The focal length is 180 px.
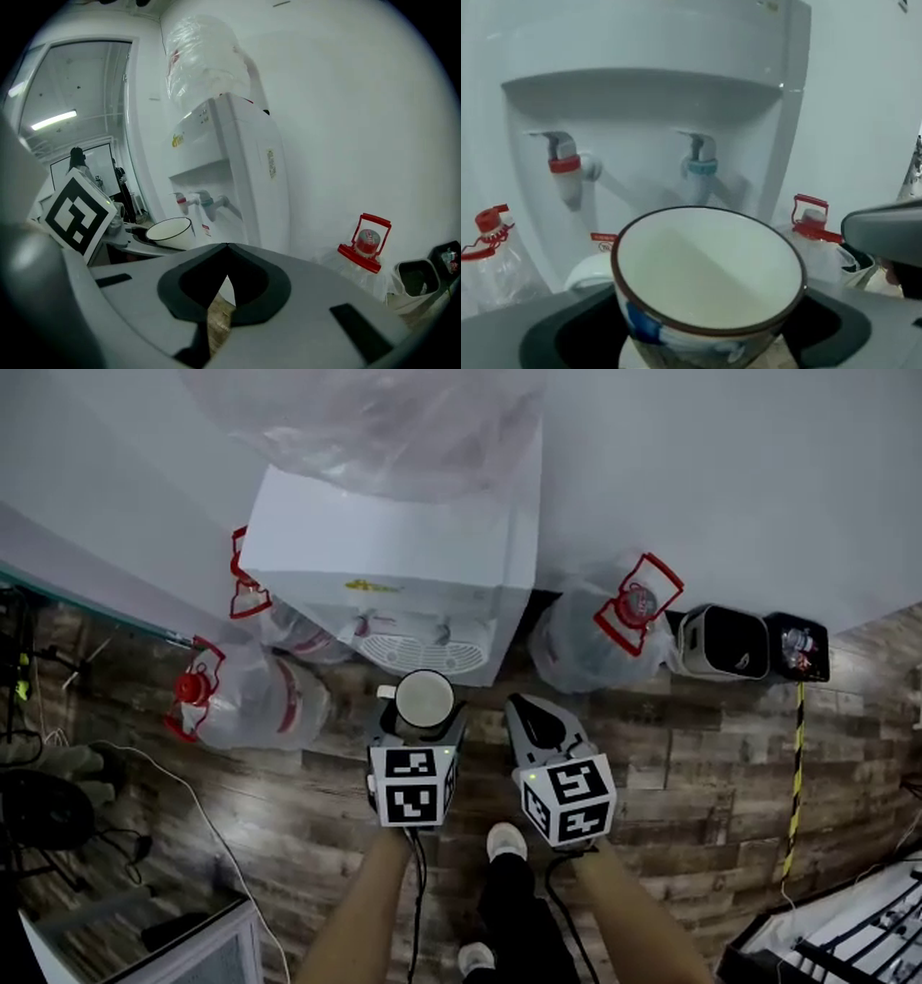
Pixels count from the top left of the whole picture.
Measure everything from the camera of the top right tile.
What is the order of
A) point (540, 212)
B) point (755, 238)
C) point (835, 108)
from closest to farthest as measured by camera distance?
point (755, 238), point (540, 212), point (835, 108)

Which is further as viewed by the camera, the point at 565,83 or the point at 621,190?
the point at 621,190

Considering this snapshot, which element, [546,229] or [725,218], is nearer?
[725,218]

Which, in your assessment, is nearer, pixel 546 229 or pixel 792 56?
pixel 792 56

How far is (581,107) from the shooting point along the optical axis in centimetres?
12.0

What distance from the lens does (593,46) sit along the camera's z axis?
3.84 inches

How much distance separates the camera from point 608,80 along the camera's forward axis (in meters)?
0.111

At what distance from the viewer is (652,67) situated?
0.361ft

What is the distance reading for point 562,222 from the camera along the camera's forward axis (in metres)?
0.169

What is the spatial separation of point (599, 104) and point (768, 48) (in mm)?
137

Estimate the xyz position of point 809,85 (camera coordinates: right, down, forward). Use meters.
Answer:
(0.314, -0.274, 0.388)

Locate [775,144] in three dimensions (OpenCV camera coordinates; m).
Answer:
(0.079, -0.039, 0.154)

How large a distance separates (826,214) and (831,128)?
0.879ft

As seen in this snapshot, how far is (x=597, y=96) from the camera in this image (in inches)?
4.63

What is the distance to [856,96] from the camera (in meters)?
0.416

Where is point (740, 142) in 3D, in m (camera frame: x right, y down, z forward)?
(0.047, -0.041, 0.165)

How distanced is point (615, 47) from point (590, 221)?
167 millimetres

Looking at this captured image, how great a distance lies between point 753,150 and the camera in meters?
0.165

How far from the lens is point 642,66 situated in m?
0.109

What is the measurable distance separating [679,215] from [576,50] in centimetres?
13.5

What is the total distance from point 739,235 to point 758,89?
0.381ft

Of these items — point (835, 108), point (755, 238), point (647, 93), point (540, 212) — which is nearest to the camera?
point (755, 238)

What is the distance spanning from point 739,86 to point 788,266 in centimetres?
13.3
